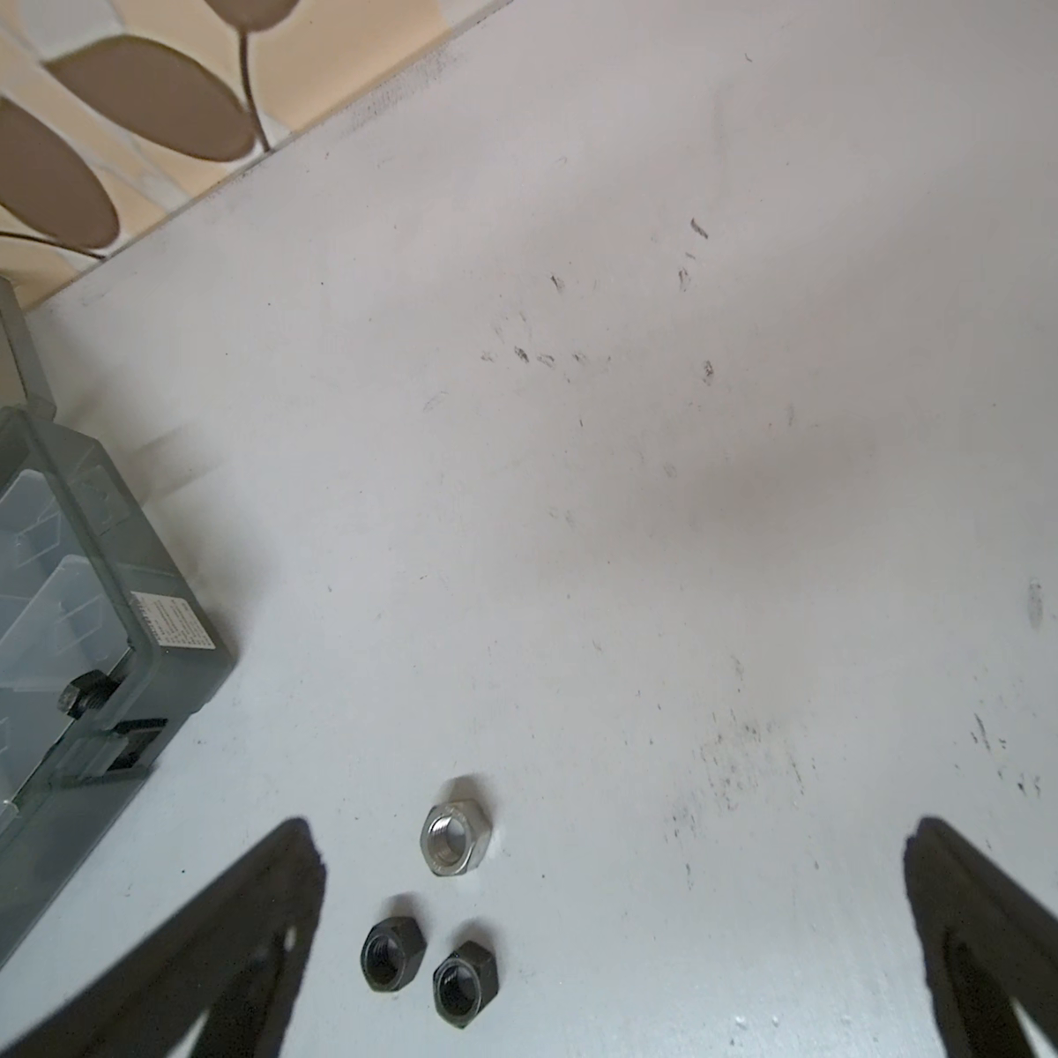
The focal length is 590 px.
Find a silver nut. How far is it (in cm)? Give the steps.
Pixel: (454, 831)
Opposite edges: (420, 847), (490, 829)
Size in the image = √((490 - 420)² + (847 - 829)²) = 72 px
True size ≈ 2.9 cm
Depth = focal length × true size / size in the image = 590 × 2.9 / 72 = 23.8 cm
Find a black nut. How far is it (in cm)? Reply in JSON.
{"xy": [465, 979], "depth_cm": 22.6}
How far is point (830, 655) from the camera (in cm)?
21.2
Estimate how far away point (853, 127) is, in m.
0.259
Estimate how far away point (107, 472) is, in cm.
34.2
